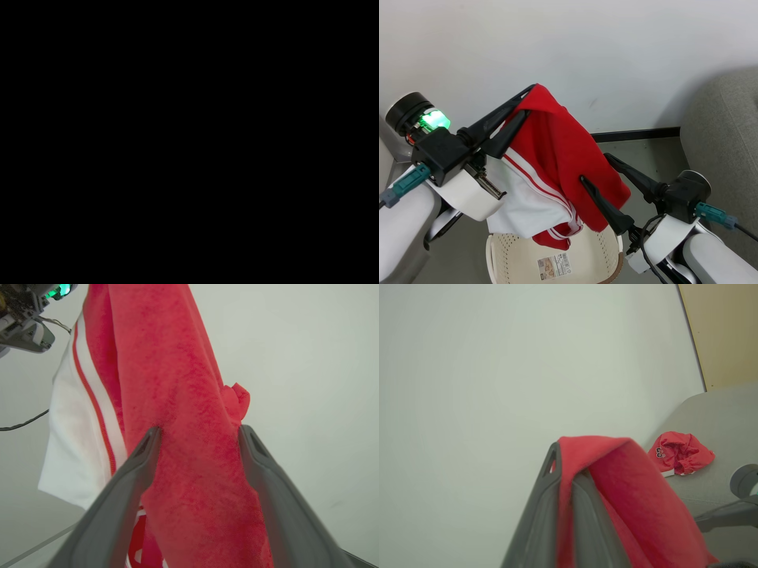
Input: I want to know how far the tan wooden panel @ column 748, row 332 is from the camera. [cm] Format: JSON
Output: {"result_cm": 135.9}
Input: Is the spot at column 561, row 337 at a shallower depth than the spot at column 412, row 487? Format: JSON
Output: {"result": false}
Input: I want to know how far the spot at column 381, row 307 is from the camera. [cm] Format: JSON
Output: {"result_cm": 35.7}
Input: Which is closer: the spot at column 709, row 344, the spot at column 697, row 466? Format: JSON
Output: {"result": "spot at column 697, row 466"}
Input: Camera-to-spot at column 516, row 354 range? [cm] Format: JSON
Output: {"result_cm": 55.2}
